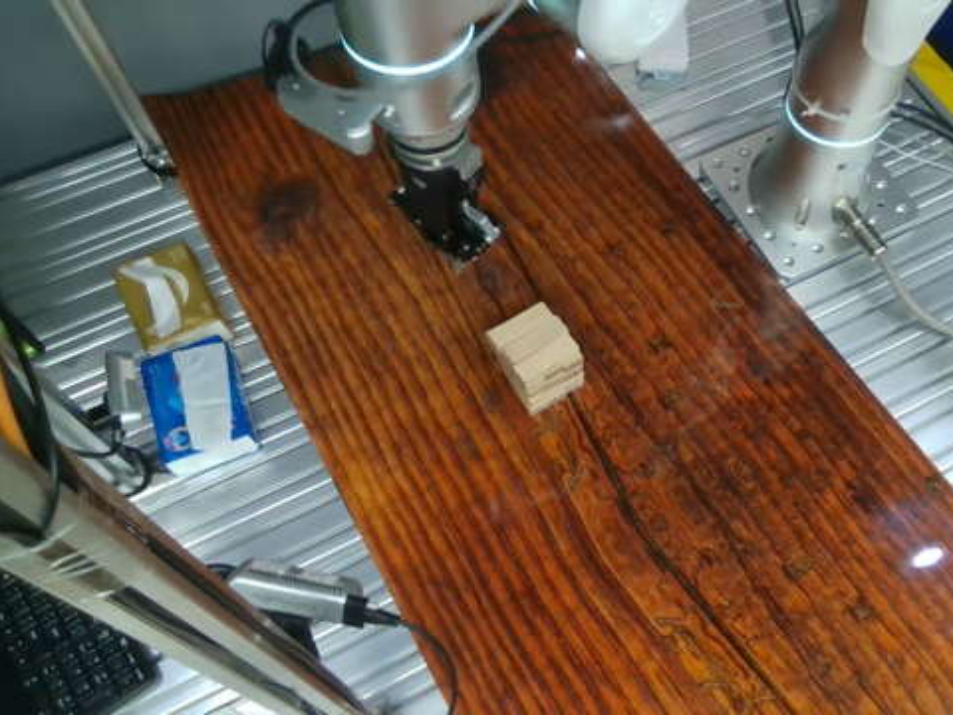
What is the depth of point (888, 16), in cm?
89.2
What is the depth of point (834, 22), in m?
0.960
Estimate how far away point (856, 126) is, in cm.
104.9
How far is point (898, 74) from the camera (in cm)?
99.3
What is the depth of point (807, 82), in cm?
103.7
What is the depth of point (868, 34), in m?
0.927
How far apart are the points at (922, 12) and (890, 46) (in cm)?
4.4
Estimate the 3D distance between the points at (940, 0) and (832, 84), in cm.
13.8
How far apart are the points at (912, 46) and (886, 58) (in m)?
0.031
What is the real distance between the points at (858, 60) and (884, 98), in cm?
7.3
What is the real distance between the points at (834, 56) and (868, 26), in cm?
6.7
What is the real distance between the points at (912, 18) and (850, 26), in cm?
6.1
